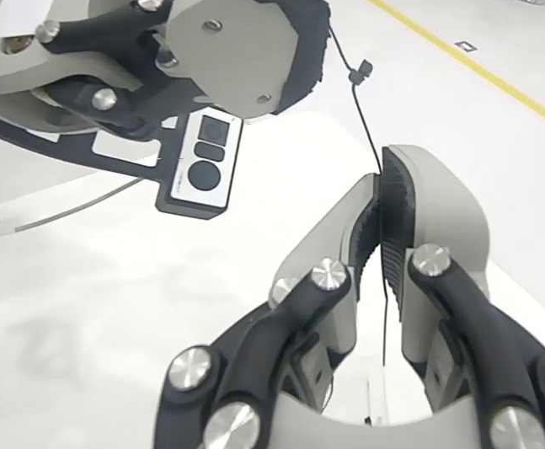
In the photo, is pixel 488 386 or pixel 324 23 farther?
pixel 324 23

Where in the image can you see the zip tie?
(360,72)

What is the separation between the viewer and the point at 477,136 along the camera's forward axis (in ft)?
5.199

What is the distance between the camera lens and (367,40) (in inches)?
81.53

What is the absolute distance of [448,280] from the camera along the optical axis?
7.7cm

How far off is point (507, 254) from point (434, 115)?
789 millimetres

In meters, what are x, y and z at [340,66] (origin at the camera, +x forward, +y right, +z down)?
(1.889, 0.358, -0.844)

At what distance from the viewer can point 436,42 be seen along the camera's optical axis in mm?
2101

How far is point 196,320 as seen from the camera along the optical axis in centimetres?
37.3

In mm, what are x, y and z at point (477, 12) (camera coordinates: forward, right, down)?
(2434, 1566, -1660)

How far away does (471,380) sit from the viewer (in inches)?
2.54

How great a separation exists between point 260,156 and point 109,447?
0.312 metres

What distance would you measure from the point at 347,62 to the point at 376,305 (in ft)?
6.010

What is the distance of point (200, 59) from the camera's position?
128 millimetres

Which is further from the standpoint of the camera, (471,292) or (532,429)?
(471,292)

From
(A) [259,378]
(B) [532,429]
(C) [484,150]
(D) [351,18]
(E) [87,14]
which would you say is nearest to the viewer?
(B) [532,429]

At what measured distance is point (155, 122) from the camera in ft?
0.485

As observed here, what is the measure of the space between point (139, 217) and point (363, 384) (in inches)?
10.81
